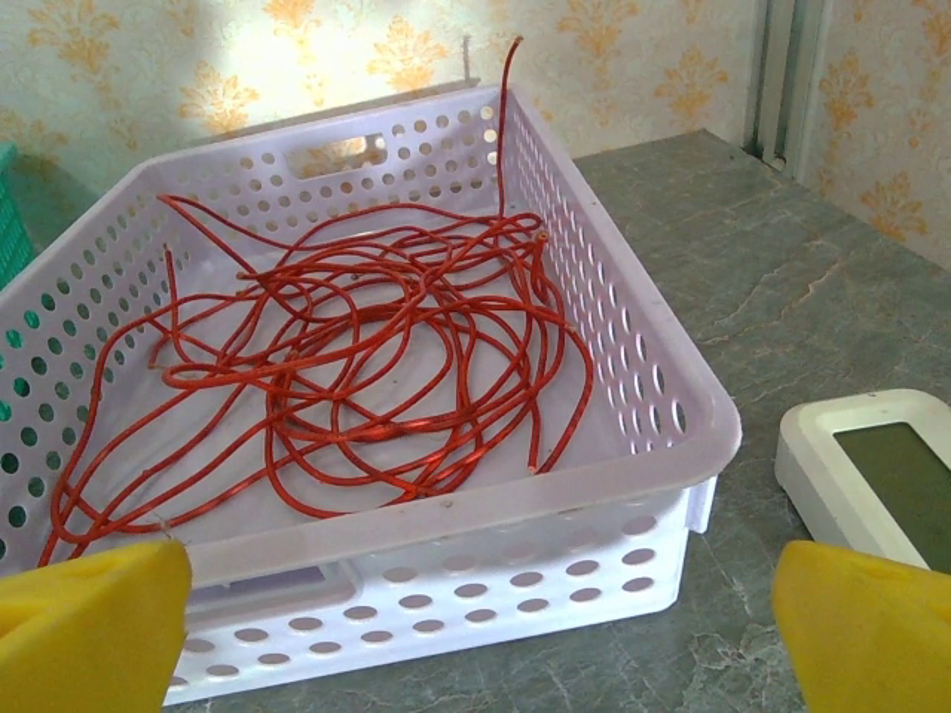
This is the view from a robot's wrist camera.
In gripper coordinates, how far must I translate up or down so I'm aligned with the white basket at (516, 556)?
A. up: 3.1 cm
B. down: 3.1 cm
B
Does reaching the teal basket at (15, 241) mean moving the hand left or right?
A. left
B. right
A
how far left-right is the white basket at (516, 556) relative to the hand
Right: 0.8 cm
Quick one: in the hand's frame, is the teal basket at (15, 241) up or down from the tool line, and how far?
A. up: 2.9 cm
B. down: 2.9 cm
B
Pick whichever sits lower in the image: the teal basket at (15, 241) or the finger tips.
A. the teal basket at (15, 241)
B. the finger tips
B
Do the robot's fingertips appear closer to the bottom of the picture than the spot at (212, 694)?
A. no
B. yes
A
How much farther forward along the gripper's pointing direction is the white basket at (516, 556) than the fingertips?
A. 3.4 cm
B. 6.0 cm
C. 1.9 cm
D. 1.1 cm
A
